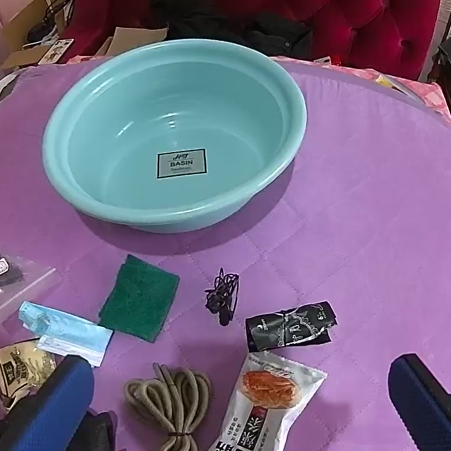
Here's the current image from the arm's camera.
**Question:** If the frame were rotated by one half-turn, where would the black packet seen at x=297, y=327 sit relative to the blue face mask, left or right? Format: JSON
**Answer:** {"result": "left"}

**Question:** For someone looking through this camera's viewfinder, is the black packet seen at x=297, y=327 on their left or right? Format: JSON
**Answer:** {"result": "right"}

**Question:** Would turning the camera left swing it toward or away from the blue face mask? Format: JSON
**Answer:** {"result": "toward"}

